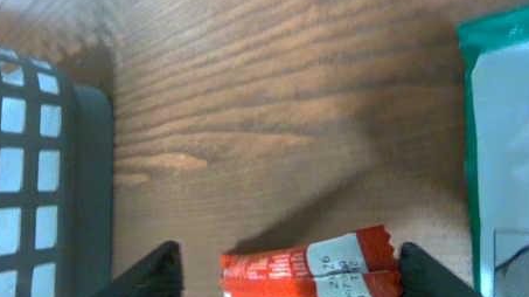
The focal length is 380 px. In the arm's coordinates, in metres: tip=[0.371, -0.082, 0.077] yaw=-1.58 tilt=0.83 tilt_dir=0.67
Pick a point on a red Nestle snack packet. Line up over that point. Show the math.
Red Nestle snack packet: pixel (357, 253)
Going straight down, the gripper lands at: (392, 233)
Offset right in the picture ≈ 0.010 m (as if seen from straight overhead; perspective puts the point's pixel left of the landing spot)
Offset up in the picture ≈ 0.000 m
Picture right, in the arm's axes = (cos(yaw), sin(yaw)) = (cos(-1.58), sin(-1.58)) = (-0.009, -1.000)
Picture up, in the arm's axes = (-sin(yaw), cos(yaw)) = (1.000, -0.009)
Move = offset right × picture right + offset up × picture up = 0.010 × (-0.009, -1.000) + 0.000 × (1.000, -0.009) = (0.000, -0.010) m
Target = tip + move = (0.371, -0.082) + (0.000, -0.010) = (0.371, -0.092) m
Length of the move = √(0.000² + (-0.010)²) = 0.010 m
Already lined up (within 0.02 m)? 0.010 < 0.02, so yes
